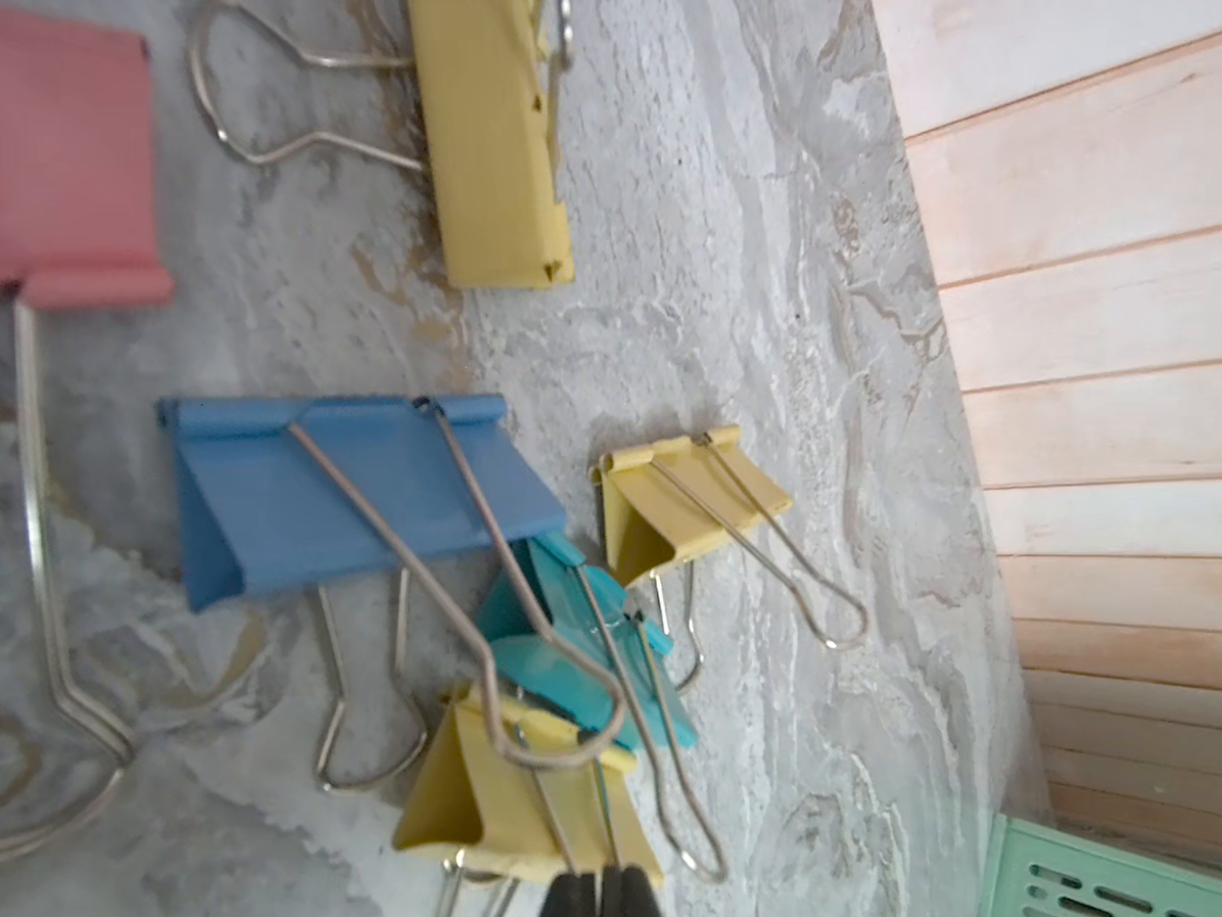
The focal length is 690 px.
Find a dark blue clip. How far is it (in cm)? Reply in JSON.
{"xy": [272, 525], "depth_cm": 8.2}
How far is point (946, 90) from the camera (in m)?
0.29
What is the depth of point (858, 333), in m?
0.24
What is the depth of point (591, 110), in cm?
14.0
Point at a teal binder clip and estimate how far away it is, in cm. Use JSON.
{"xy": [578, 589], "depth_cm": 12.9}
